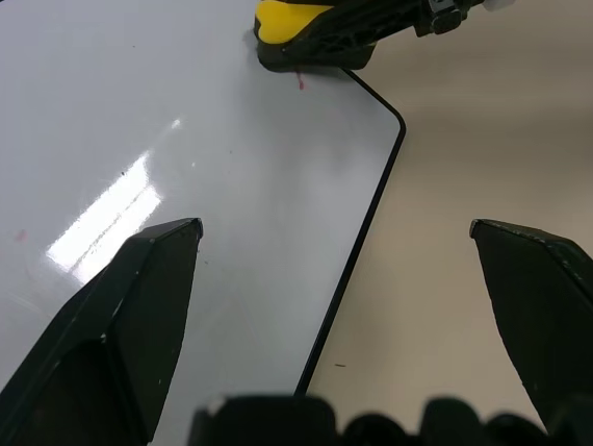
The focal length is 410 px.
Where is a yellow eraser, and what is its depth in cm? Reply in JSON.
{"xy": [284, 19], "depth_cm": 21.0}
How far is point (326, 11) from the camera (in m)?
0.20
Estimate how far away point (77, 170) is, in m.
0.17
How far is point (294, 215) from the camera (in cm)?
21.3
